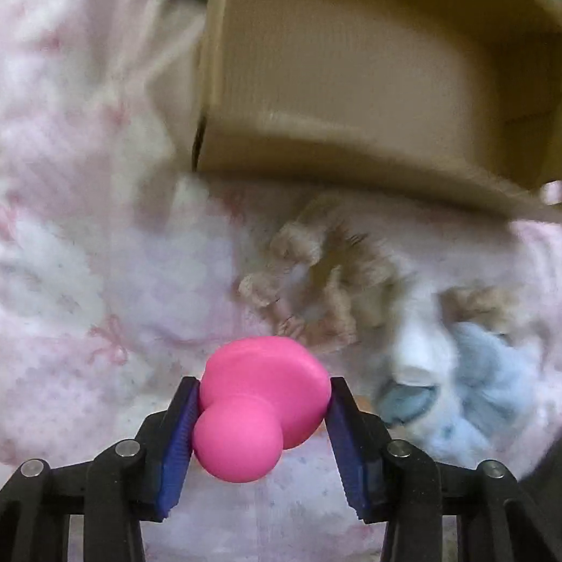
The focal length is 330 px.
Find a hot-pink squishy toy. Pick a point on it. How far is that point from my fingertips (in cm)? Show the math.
Where the fingertips would meet: pixel (262, 384), depth ≈ 13.1 cm
Hot-pink squishy toy: pixel (261, 406), depth ≈ 9.6 cm
Forward = object depth - fingertip depth = 9.6 - 13.1 = -3.5 cm
Right of the fingertips ≈ 0.0 cm
Down from the fingertips ≈ -0.2 cm
Total distance = √(forward² + right² + down²) = √((-3.5)² + 0.0² + (-0.2)²) = 3.5 cm
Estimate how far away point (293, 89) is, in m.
0.173
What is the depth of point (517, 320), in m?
0.171
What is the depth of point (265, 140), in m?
0.096
